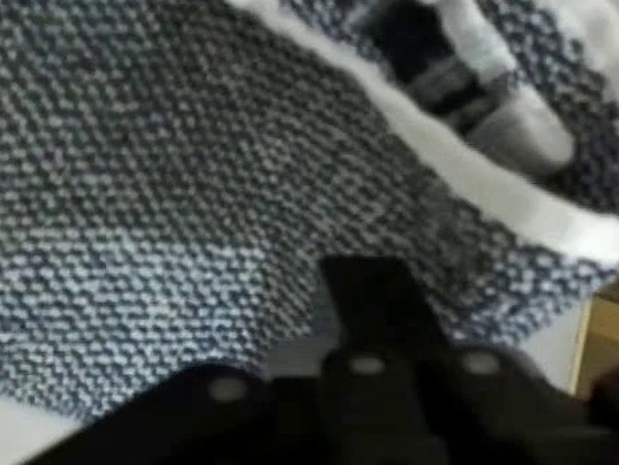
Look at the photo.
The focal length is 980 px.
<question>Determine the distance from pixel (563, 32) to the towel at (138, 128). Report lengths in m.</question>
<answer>About 0.075 metres.</answer>
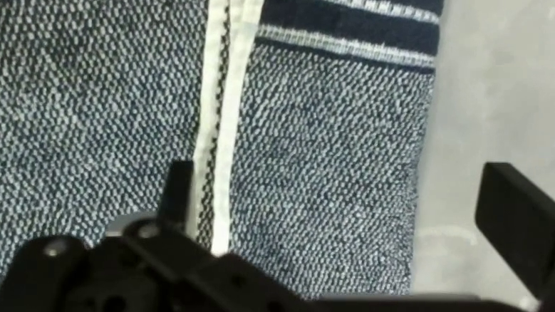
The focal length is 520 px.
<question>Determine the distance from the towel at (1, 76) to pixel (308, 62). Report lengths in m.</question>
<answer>About 0.130 metres.</answer>
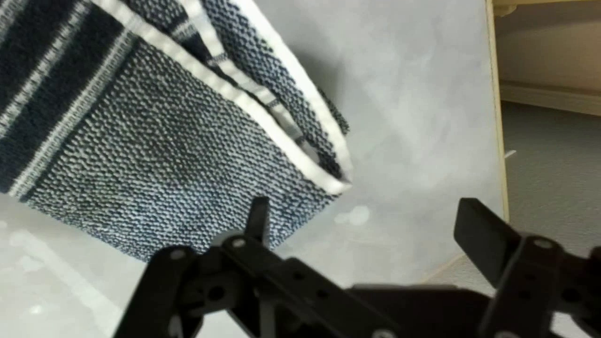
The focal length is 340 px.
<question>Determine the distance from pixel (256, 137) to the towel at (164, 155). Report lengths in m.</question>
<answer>About 0.051 metres.</answer>
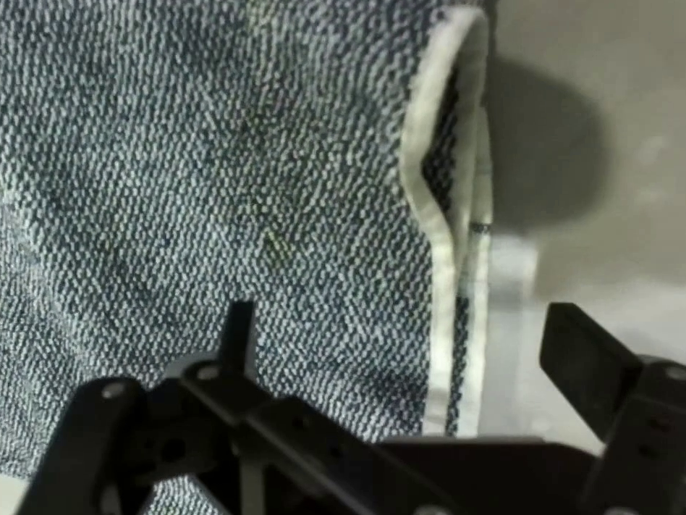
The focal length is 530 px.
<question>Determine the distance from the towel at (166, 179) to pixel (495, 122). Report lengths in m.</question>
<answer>About 0.112 metres.</answer>
